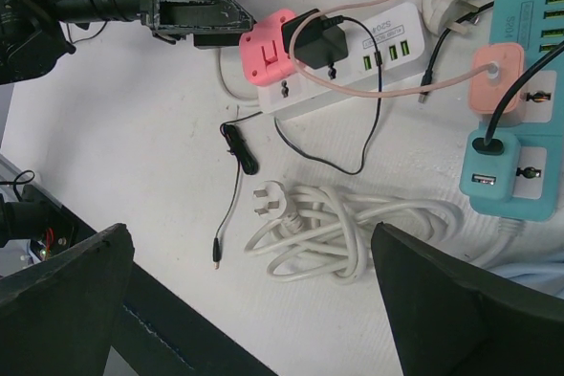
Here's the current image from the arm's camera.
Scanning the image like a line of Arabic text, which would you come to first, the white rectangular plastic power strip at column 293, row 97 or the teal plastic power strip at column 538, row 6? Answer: The teal plastic power strip.
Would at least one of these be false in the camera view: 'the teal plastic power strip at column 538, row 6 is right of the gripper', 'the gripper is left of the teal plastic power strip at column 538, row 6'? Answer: No.
